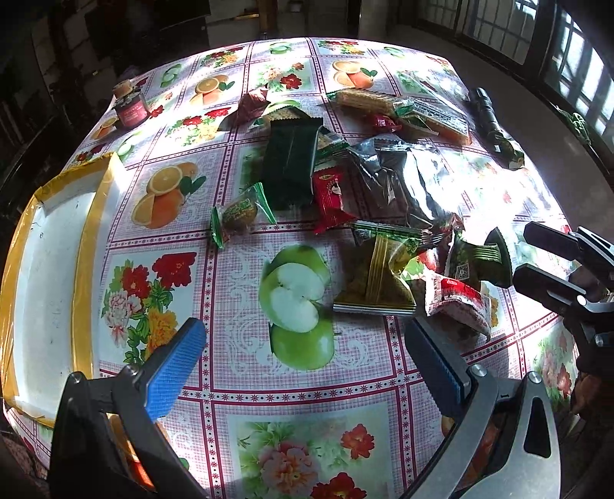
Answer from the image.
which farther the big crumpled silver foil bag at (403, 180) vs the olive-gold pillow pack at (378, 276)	The big crumpled silver foil bag.
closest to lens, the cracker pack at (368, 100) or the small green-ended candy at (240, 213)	The small green-ended candy.
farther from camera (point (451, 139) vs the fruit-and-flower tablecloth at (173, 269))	Point (451, 139).
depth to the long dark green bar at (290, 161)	18.8 cm.
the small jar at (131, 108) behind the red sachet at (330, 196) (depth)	8.0 cm.
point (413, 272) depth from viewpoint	16.5 cm.
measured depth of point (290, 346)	13.9 cm.
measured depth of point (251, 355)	13.5 cm.
